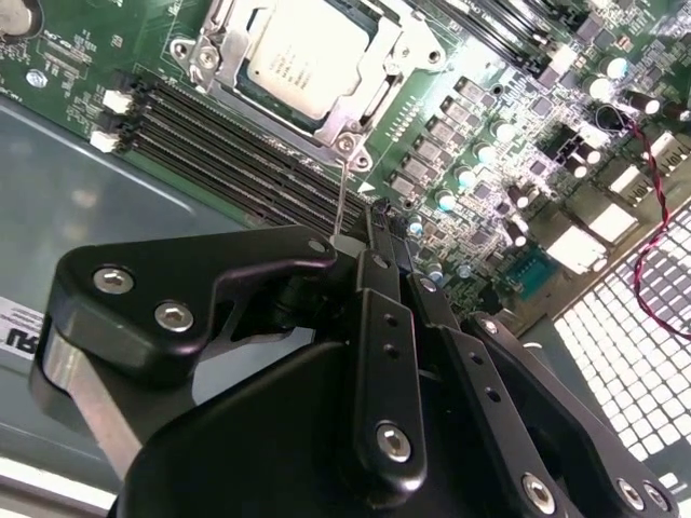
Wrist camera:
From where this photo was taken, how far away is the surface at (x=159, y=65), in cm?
18.8 cm
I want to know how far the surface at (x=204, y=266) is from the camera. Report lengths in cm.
8.7 cm
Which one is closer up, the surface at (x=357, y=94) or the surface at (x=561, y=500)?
The surface at (x=561, y=500)
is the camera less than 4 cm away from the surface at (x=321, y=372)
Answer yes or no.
No
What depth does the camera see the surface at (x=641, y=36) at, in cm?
17.6 cm
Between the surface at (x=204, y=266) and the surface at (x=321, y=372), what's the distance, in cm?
3.2 cm
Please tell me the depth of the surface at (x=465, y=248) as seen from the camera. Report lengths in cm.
23.1 cm
